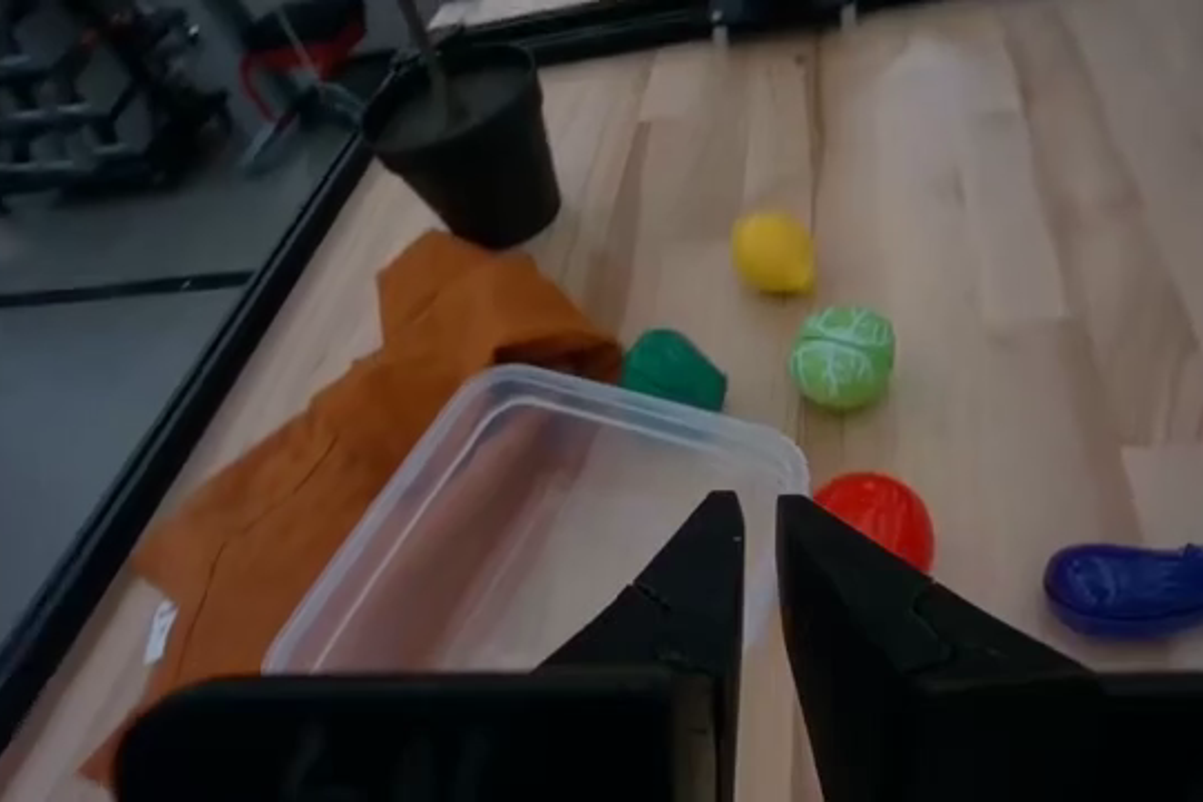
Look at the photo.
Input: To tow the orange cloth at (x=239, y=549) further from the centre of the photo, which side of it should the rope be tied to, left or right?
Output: left
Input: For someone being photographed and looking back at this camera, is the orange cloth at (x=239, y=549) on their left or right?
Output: right
